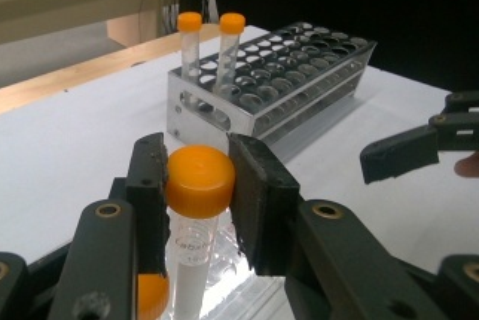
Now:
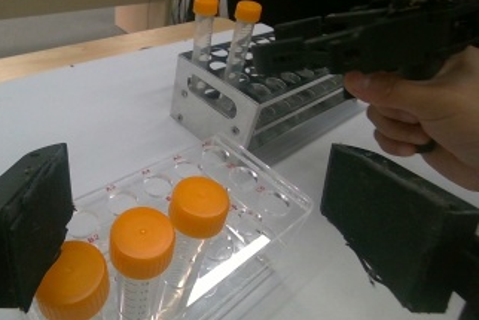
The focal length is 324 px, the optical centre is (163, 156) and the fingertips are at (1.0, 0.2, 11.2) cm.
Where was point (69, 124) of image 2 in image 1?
[67, 151]
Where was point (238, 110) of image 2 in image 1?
[232, 123]
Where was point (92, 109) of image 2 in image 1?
[89, 133]
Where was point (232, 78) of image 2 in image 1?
[224, 89]
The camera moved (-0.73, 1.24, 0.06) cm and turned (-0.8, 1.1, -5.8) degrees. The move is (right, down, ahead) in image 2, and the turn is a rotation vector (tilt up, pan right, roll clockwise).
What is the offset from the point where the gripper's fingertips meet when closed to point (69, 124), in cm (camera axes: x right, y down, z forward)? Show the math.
Match in image 1: (67, 151)
Lens distortion: small
Without the rotation = (67, 151) rotated by (0.8, -1.1, 5.8) degrees = (61, 136)
Parallax in y = 136 - 124 = 12 px
Pixels from centre = 136 - 156 = -20 px
Depth = (focal length * move down - pixels from centre * move ahead) / parallax = (324 * 1.24 - (-20) * 0.06) / 12 = (401.76 - (-1.2)) / 12 = 402.96 / 12 = 33.6 cm
Right of the camera = (x - centre x) * depth / focal length = (69 - 163) * 33.6 / 324 = -9.7 cm
Down from the camera = (y - centre y) * depth / focal length = (124 - 156) * 33.6 / 324 = -3.3 cm
From the fingertips = (right, down, depth) - fingertips = (-9.7, -3.3, 33.6) - (1.0, 0.2, 11.2) = (-10.7, -3.5, 22.4) cm
Between the fingers? no
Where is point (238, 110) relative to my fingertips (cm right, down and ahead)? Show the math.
Match in image 1: (232, 123)
Lens distortion: small
Without the rotation = (232, 123) rotated by (0.8, -1.1, 5.8) degrees = (229, 125)
Parallax in y = 125 - 110 = 15 px
Pixels from centre = 125 - 156 = -31 px
Depth = (focal length * move down - pixels from centre * move ahead) / parallax = (324 * 1.24 - (-31) * 0.06) / 15 = (401.76 - (-1.86)) / 15 = 403.62 / 15 = 26.9 cm
Right of the camera = (x - centre x) * depth / focal length = (238 - 163) * 26.9 / 324 = 6.2 cm
Down from the camera = (y - centre y) * depth / focal length = (110 - 156) * 26.9 / 324 = -3.8 cm
From the fingertips = (right, down, depth) - fingertips = (6.2, -3.8, 26.9) - (1.0, 0.2, 11.2) = (5.2, -4.0, 15.7) cm
Between the fingers? no
